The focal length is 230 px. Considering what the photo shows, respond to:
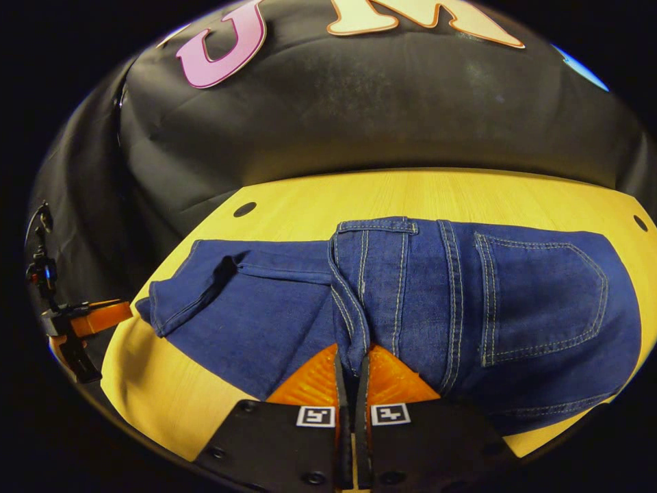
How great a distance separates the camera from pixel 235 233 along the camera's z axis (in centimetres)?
31.2

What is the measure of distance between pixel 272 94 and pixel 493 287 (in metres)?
0.415

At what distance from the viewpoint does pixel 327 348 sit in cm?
12.8

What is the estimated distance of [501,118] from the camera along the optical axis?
0.675 ft

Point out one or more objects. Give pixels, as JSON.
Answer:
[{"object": "desk", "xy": [140, 383]}]

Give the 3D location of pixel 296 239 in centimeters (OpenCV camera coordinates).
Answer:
(-3.8, -1.0, 26.0)

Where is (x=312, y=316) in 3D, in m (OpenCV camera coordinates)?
(-0.014, 0.063, 0.166)

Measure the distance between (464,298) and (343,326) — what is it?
0.087 meters

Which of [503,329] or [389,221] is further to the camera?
[389,221]

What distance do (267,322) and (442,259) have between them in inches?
5.99

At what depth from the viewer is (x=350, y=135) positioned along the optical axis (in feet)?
1.062

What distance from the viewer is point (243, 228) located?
31.7 cm

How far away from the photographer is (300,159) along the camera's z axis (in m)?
0.382

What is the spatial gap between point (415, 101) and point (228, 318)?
40.0cm

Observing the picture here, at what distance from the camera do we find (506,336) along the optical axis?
9.7 cm

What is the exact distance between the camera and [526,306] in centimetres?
10.5

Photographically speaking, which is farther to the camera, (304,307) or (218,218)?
(218,218)

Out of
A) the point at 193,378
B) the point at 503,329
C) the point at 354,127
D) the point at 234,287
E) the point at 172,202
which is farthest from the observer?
the point at 172,202
